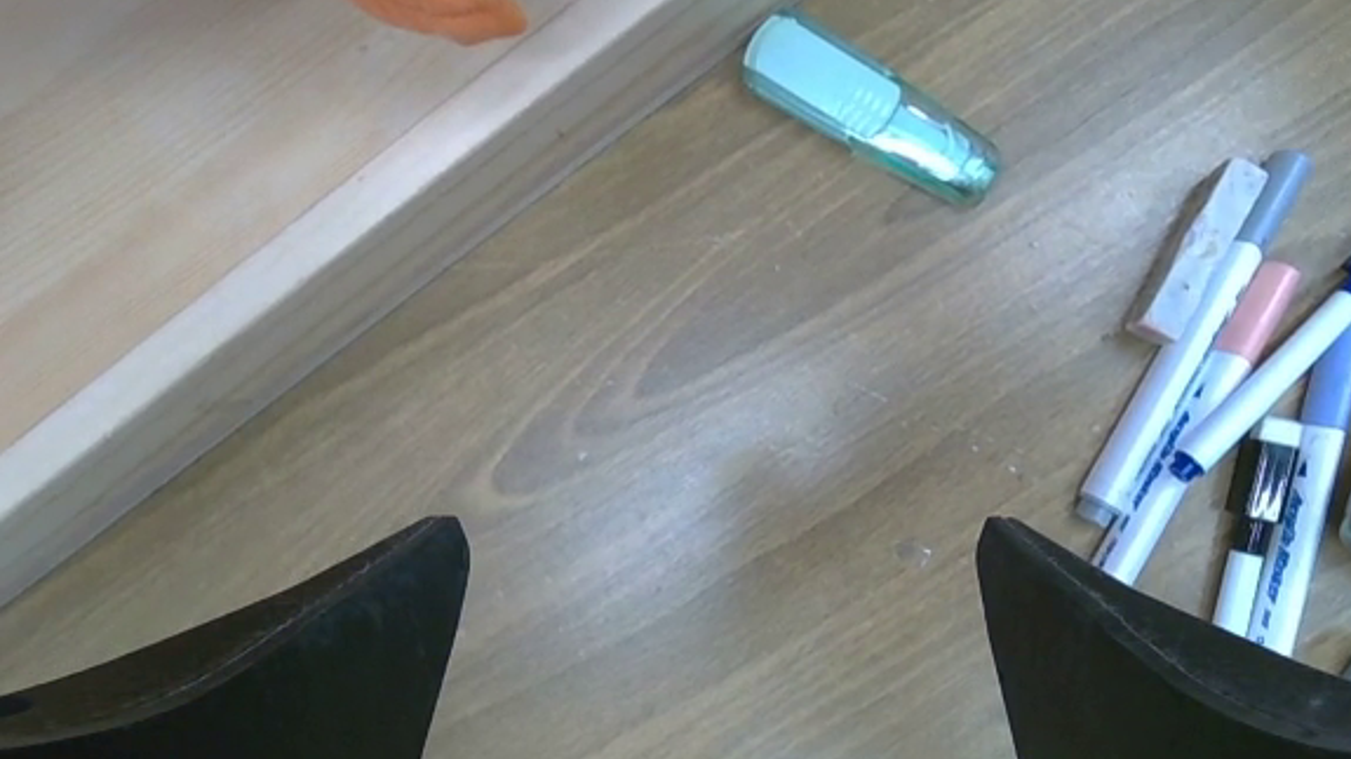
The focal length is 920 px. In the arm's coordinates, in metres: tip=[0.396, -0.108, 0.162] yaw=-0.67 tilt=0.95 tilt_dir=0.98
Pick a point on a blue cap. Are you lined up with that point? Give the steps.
Blue cap: pixel (1340, 370)
Where the gripper would land if lowered straight down: (792, 511)
Gap right in the image ~ 0.160 m
Gap up in the image ~ 0.039 m
Image right, in the arm's axes = (cos(yaw), sin(yaw)) = (cos(-0.67), sin(-0.67)) = (0.784, -0.621)
Image up, in the arm's axes = (-sin(yaw), cos(yaw)) = (0.621, 0.784)
Move = gap right * image right + gap up * image up = 0.160 * (0.784, -0.621) + 0.039 * (0.621, 0.784) = (0.150, -0.069) m
Goal = tip + move = (0.396, -0.108) + (0.150, -0.069) = (0.546, -0.177) m
Length of the move = sqrt(0.150**2 + (-0.069)**2) = 0.165 m
Lined up (within 0.02 m)? 0.165 >= 0.02, so no
